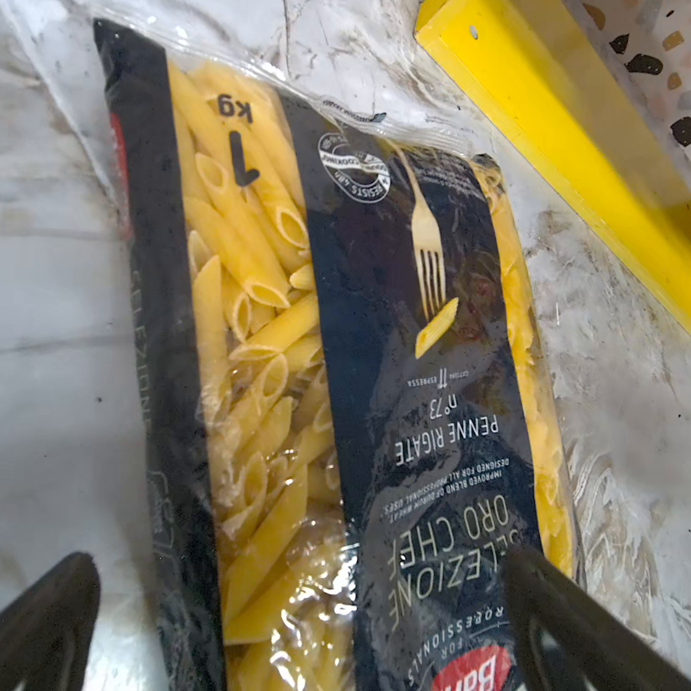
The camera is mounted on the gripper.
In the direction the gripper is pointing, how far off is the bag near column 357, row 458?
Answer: Approximately 0.041 m.
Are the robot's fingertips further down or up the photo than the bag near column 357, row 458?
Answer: Down.
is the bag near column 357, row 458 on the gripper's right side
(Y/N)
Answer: Y
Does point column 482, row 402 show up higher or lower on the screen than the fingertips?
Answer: Higher.
